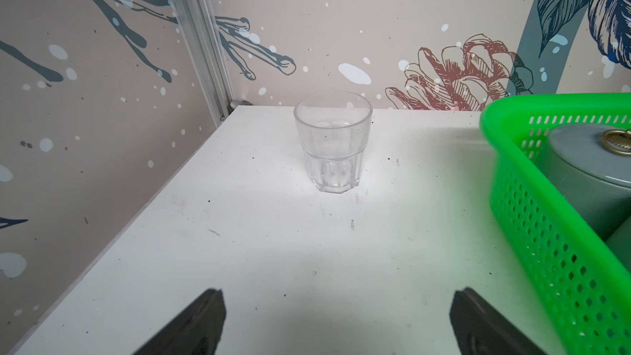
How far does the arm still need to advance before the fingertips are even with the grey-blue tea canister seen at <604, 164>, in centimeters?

I'd say 8.4 cm.

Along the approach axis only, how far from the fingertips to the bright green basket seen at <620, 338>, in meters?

0.007 m along the approach axis.

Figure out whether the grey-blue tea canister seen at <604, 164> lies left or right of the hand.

Right, judging by the image.

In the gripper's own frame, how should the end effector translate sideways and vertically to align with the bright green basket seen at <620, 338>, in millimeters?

Move the gripper 140 mm right and 39 mm down.

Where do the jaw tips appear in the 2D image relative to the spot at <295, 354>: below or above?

The jaw tips appear above the spot at <295, 354> in the 2D image.

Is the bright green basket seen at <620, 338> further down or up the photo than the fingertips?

In the photo, the bright green basket seen at <620, 338> appears further down.

